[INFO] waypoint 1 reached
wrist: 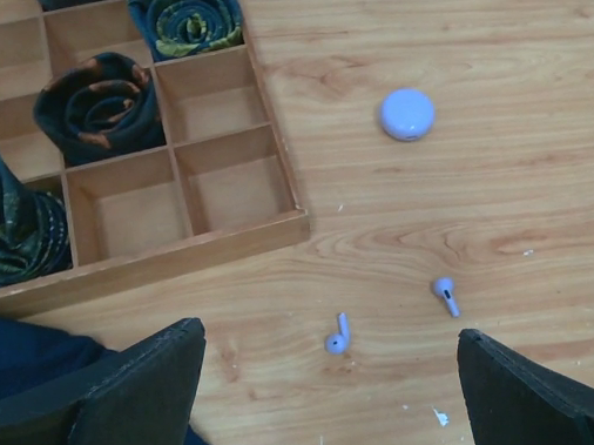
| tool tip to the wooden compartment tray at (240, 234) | 21.0 centimeters. |
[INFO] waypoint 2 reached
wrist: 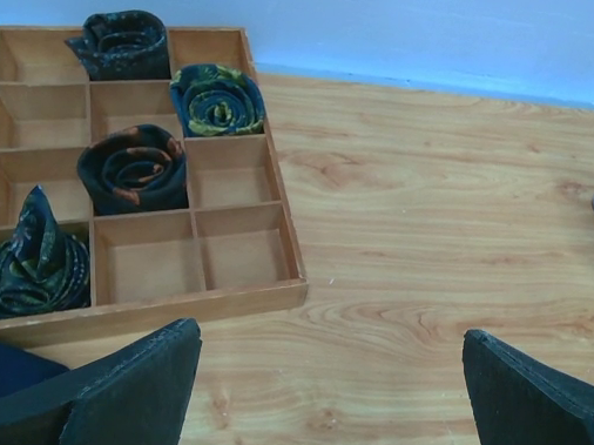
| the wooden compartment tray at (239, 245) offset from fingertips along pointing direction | 23.3 centimeters. |
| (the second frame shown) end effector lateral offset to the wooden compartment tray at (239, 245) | Left 9.3 centimeters. |
